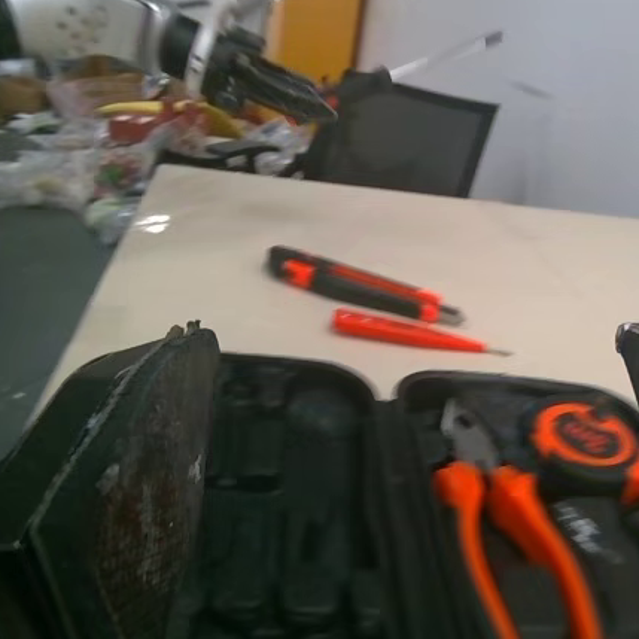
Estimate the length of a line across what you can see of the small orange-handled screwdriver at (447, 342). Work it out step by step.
Physical size: about 12.9 cm
Edge pixels: (335, 319), (510, 355)
Apparent size = sqrt((510 - 335)^2 + (355 - 319)^2) = 179 px
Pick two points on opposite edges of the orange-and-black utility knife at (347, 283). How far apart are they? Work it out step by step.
Physical size: about 15.8 cm
Edge pixels: (269, 259), (462, 320)
Apparent size = sqrt((462 - 269)^2 + (320 - 259)^2) = 202 px
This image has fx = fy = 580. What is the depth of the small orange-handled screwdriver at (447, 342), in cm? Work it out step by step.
Depth = focal length * physical size / apparent size = 580 * 12.9 / 179 = 41.8 cm
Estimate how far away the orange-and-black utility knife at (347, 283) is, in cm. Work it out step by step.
Depth = focal length * physical size / apparent size = 580 * 15.8 / 202 = 45.4 cm
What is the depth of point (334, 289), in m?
0.446
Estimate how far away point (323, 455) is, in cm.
26.9
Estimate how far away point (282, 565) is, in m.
0.204
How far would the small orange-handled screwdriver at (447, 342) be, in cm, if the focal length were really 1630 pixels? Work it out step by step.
Depth = focal length * physical size / apparent size = 1630 * 12.9 / 179 = 117.5 cm
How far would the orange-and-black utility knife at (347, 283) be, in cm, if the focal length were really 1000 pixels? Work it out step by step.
Depth = focal length * physical size / apparent size = 1000 * 15.8 / 202 = 78.2 cm
